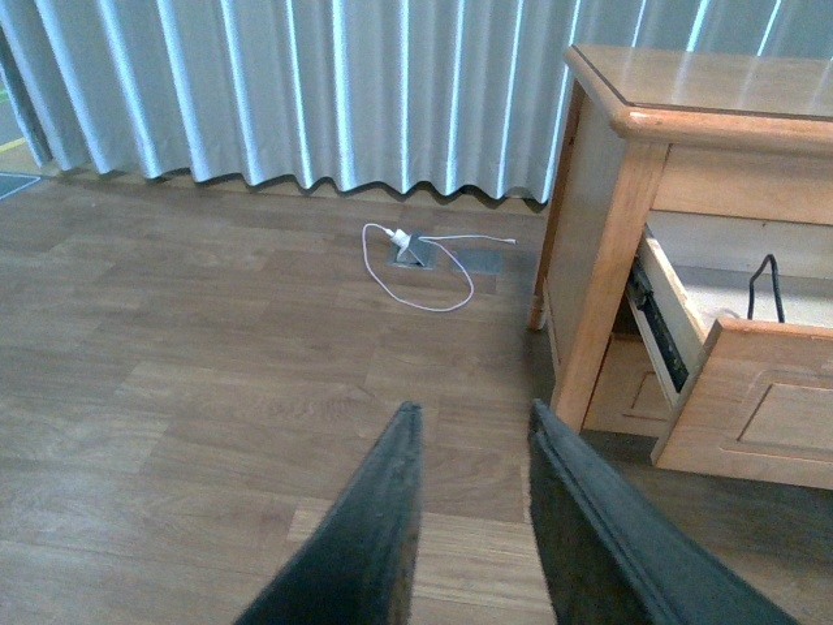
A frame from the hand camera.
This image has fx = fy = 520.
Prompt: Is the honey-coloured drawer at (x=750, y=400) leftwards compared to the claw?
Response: no

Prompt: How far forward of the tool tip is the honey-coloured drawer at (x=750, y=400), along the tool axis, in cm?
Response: approximately 20.9 cm

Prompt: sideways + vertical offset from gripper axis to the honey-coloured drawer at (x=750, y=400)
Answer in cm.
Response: 22.8 cm to the right, 16.2 cm down

